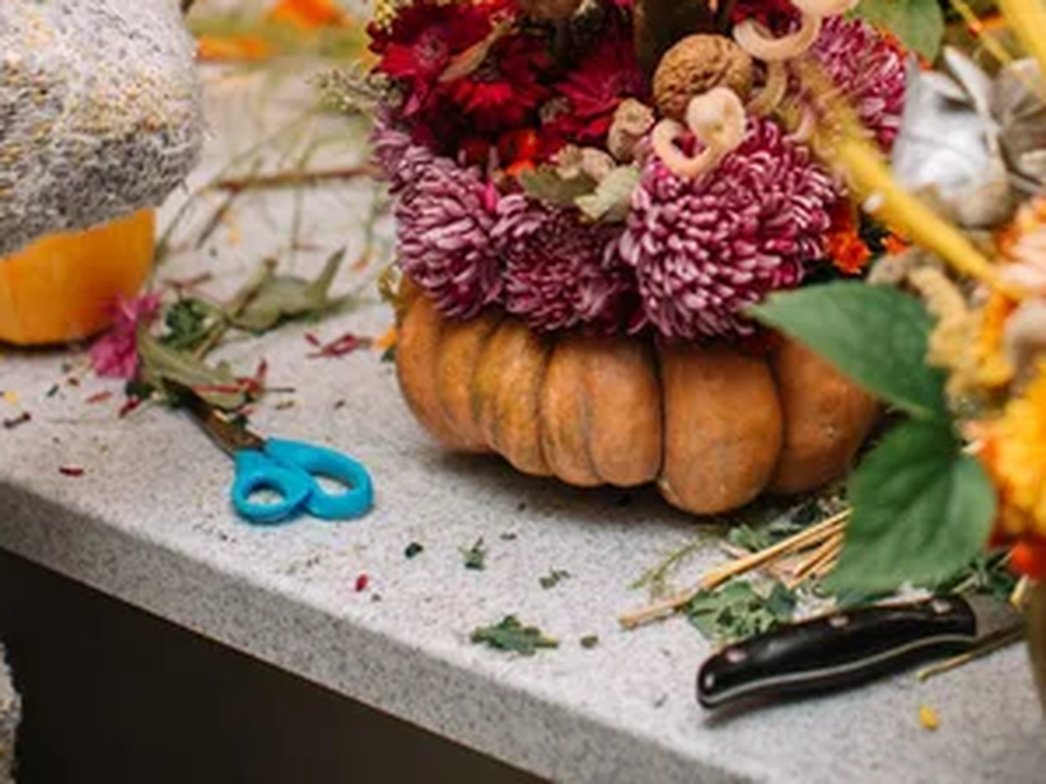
Question: Quick check: how far is the orange pumpkin at x=631, y=407 from the blue-handled scissors at x=281, y=470? Roughly is fine.
Answer: 0.2 m

Question: How far away does pixel x=687, y=474 sit from the point where this was shot? Roughly is fine.
Answer: 1.6 m

Question: Distance of the blue-handled scissors from camera < 0.77 m? True or false?
Answer: False

Question: The orange pumpkin at x=631, y=407 — depth? Roughly is fine.
Answer: 1.6 m

Question: From where this photo was taken, how far away is pixel x=568, y=421? Roughly is fine.
Answer: 1.6 m

Question: What's the z-distance of pixel x=606, y=477 from the camera? Roughly is fine.
Answer: 1.6 m

